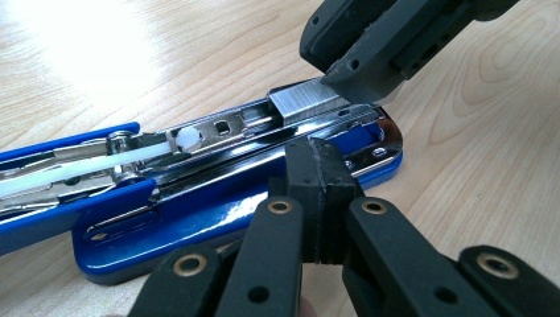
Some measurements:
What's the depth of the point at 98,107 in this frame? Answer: about 13.5 cm
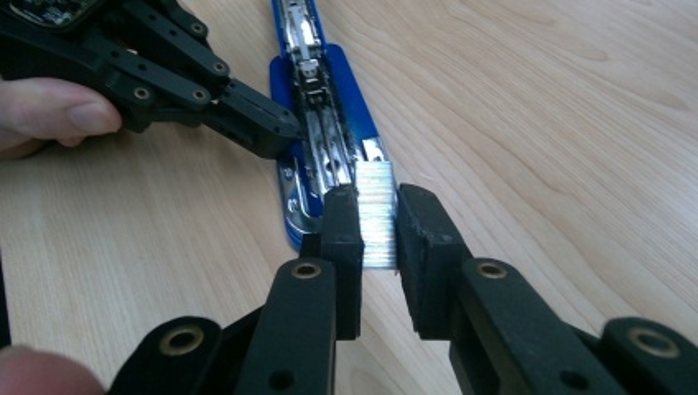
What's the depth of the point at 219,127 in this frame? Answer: about 16.2 cm
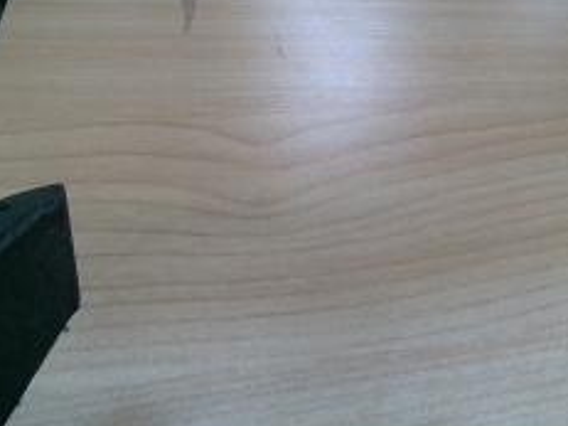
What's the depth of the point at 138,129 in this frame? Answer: about 17.0 cm
